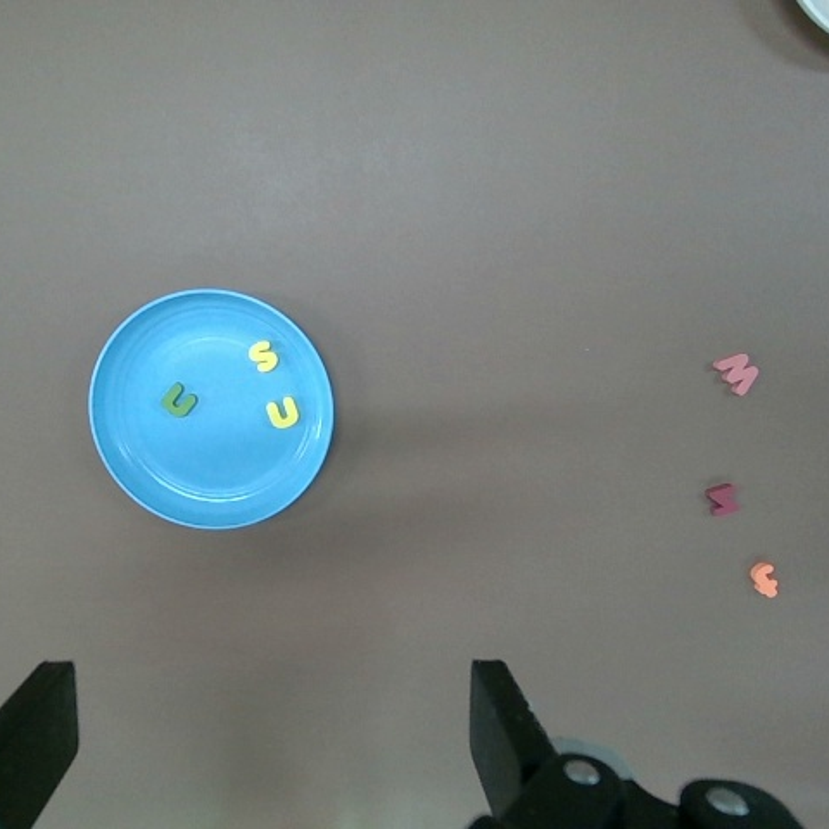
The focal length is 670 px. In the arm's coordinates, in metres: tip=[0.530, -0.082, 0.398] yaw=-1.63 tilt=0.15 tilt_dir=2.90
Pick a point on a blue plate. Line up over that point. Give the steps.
Blue plate: at (202, 439)
Going straight down, the gripper lands at: (317, 387)
Gap right in the image: about -0.098 m
Gap up in the image: about -0.044 m
Image right, in the arm's axes = (cos(yaw), sin(yaw)) = (cos(-1.63), sin(-1.63)) = (-0.059, -0.998)
Image up, in the arm's axes = (-sin(yaw), cos(yaw)) = (0.998, -0.059)
Move = gap right * image right + gap up * image up = -0.098 * (-0.059, -0.998) + (-0.044) * (0.998, -0.059) = (-0.038, 0.100) m
Target = tip + move = (0.530, -0.082) + (-0.038, 0.100) = (0.492, 0.018) m
Length of the move = sqrt((-0.038)^2 + 0.100^2) = 0.107 m
Lined up before the move (within 0.02 m)? 0.107 >= 0.02, so no
